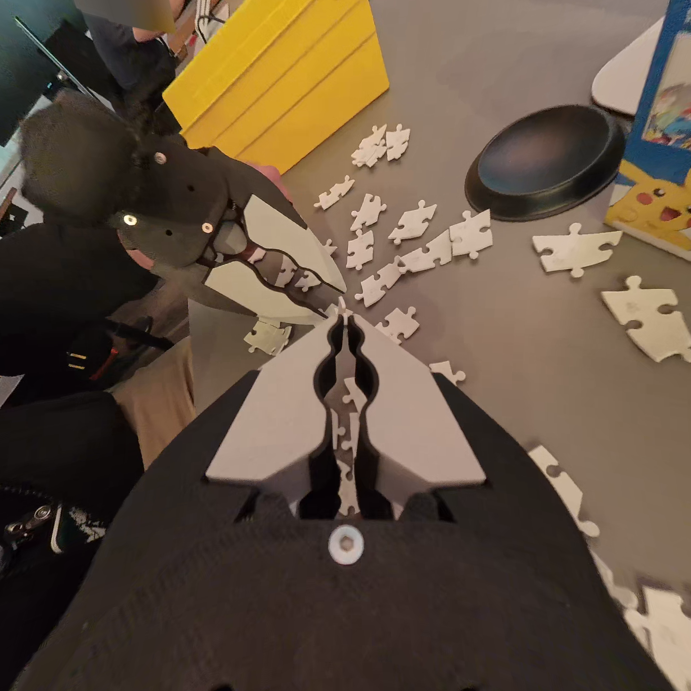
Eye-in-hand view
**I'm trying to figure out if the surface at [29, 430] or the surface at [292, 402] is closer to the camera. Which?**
The surface at [292, 402]

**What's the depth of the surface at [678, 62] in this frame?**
0.094 m

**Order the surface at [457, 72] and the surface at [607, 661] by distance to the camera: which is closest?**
The surface at [607, 661]

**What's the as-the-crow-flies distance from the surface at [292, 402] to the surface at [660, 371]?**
0.165 m

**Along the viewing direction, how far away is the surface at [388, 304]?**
0.220 m

